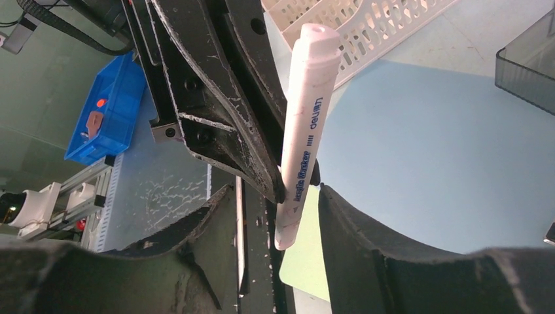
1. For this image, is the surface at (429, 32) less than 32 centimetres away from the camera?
no
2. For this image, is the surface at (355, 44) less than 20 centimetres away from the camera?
no
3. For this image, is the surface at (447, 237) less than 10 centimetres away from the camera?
no
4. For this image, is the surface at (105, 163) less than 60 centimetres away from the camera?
no
